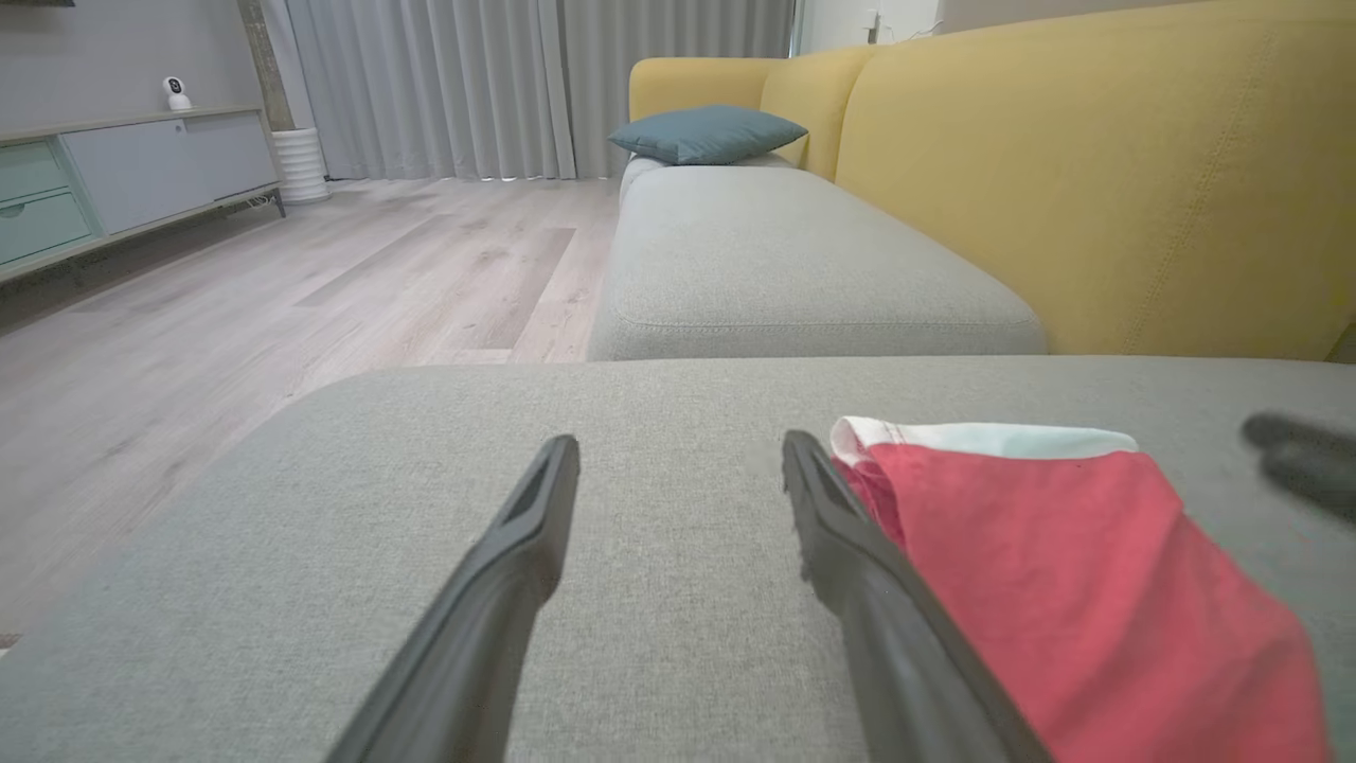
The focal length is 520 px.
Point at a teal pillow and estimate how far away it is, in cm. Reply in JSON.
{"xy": [713, 134], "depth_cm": 153.8}
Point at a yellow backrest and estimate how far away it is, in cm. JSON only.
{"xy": [1113, 149], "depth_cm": 56.9}
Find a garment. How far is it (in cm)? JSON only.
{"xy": [1146, 653], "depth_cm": 15.4}
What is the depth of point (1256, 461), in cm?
29.3
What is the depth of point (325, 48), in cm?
304.7
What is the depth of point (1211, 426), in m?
0.33
